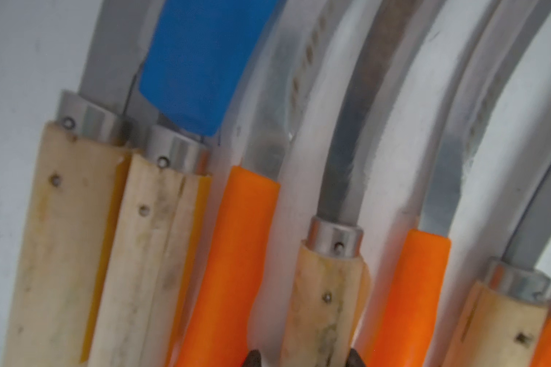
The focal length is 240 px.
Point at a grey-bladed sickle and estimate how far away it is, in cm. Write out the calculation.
Location: (410, 7)
Edge pixels: (348, 87), (393, 105)
Size in pixels = √((393 − 348)² + (105 − 87)²) = 48 px
True size ≈ 1.5 cm
Depth = focal length × true size ÷ size in pixels = 240 × 1.5 ÷ 48 = 7.5 cm
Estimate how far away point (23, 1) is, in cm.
7.4
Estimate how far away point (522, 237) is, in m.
0.09
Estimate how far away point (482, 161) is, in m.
0.08
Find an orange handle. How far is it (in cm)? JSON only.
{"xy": [407, 325], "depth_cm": 8.2}
